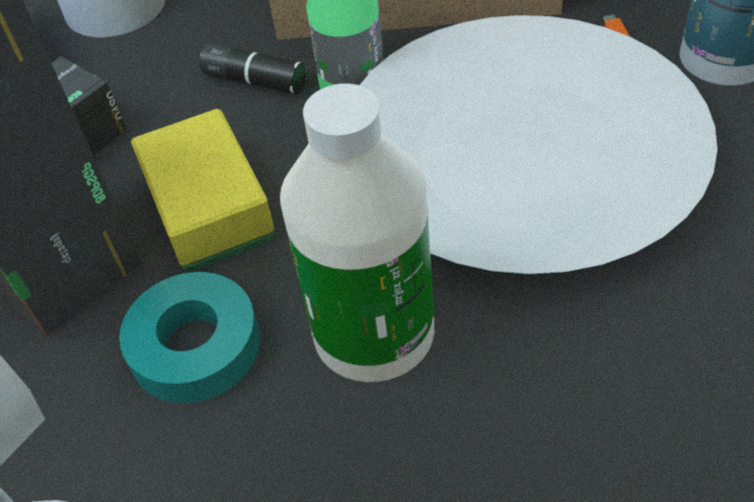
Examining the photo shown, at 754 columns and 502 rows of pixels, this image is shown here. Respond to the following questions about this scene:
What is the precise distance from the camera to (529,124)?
55.8 cm

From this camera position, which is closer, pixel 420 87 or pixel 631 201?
pixel 631 201

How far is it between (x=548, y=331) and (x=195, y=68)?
31.5 cm

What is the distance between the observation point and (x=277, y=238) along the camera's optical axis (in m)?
0.520

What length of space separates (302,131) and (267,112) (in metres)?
0.031

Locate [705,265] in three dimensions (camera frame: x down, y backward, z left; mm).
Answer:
(8, -484, -176)

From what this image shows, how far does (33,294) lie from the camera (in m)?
0.466

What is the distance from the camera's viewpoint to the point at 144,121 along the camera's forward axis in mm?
595

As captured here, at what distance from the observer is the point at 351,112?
1.163 ft

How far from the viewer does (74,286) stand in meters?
0.485

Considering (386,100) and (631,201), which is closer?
(631,201)

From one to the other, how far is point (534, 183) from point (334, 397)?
17.6 centimetres

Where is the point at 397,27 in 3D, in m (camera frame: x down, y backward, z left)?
(-0.157, -0.635, -0.015)

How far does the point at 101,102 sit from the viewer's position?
0.563 meters

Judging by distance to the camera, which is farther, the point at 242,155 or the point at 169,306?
the point at 242,155

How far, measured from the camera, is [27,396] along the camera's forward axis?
0.772 ft

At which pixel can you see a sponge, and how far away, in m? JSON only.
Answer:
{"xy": [204, 190], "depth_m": 0.501}

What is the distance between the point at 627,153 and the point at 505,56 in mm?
109
